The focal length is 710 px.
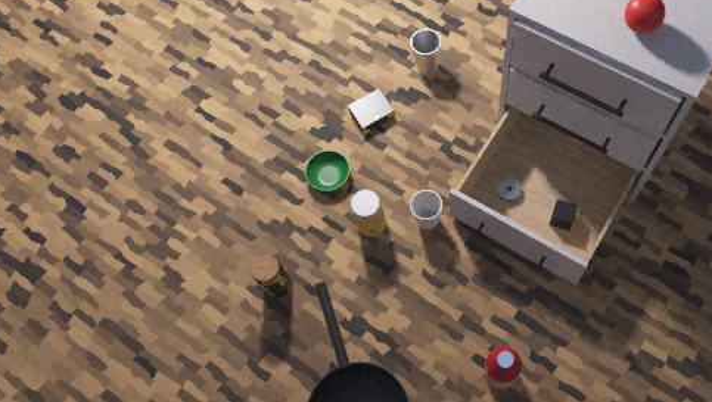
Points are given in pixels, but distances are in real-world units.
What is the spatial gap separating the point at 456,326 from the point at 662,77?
25.82 inches

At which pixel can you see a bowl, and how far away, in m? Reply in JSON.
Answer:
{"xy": [327, 170], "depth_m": 1.667}

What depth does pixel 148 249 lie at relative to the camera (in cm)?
165.6

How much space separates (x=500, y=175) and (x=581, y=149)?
19.8 centimetres

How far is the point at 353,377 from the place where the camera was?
1.477 m

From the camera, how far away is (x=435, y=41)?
1677 millimetres

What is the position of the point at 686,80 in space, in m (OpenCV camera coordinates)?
(0.551, -0.202, 1.141)

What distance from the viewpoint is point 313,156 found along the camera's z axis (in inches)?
65.27

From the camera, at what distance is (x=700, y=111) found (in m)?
1.601

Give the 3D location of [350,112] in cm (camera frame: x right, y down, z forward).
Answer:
(-1.0, -21.2, 172.0)

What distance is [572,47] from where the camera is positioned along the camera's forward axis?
1.210m

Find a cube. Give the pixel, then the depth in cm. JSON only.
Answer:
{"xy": [563, 214], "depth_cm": 148.7}

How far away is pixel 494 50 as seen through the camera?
1.736 meters

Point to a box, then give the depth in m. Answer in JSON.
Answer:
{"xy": [372, 111], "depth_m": 1.681}

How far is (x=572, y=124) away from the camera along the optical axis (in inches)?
55.26
